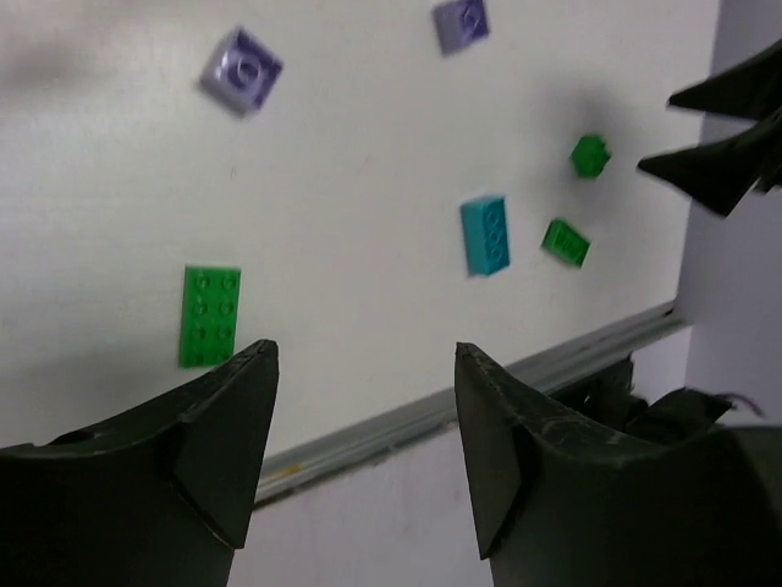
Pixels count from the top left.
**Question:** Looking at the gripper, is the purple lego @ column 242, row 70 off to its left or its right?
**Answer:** left

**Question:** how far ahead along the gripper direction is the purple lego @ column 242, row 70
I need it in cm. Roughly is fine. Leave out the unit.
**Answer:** 18

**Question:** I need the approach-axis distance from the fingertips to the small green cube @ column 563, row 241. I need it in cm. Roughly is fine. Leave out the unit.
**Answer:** 28

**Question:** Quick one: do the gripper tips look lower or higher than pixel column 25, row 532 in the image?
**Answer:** higher

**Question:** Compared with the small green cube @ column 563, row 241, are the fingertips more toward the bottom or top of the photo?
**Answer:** bottom

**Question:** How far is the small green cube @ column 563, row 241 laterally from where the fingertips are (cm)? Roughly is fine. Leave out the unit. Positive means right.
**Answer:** 19

